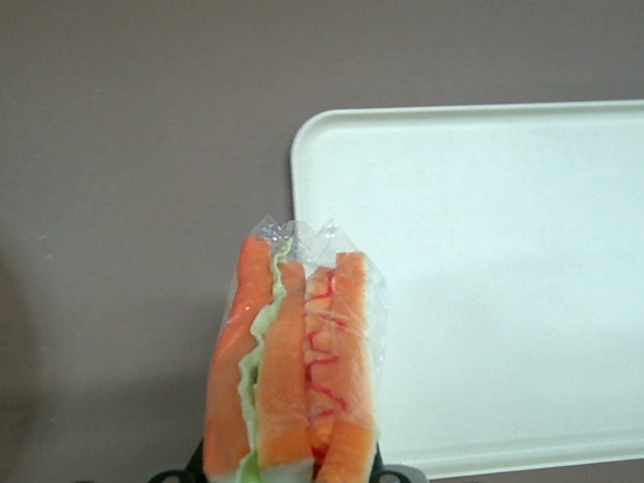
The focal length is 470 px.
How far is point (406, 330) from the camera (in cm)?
33.8
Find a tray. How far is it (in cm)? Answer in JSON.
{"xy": [536, 234], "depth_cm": 34.6}
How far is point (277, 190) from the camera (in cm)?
33.4
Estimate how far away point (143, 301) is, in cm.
32.8
